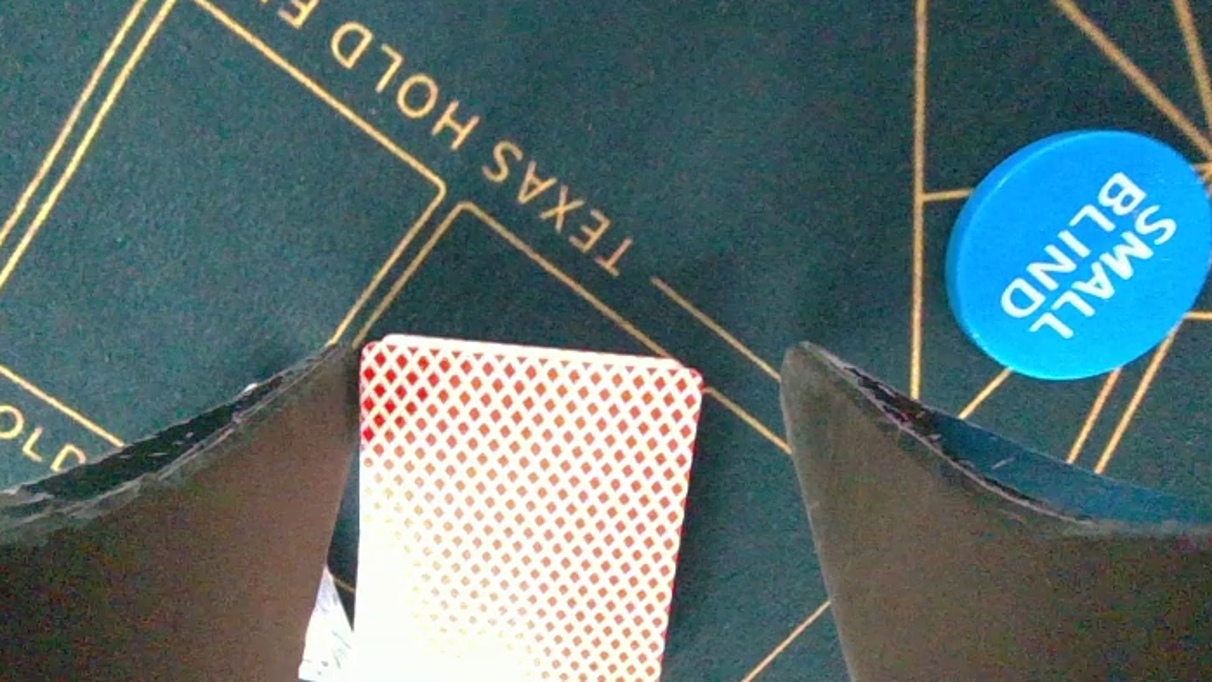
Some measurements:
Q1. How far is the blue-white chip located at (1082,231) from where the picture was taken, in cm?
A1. About 14.3 cm

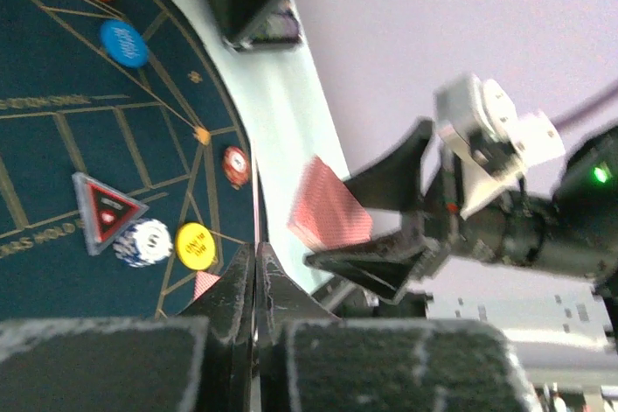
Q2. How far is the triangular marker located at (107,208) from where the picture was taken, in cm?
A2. About 33.4 cm

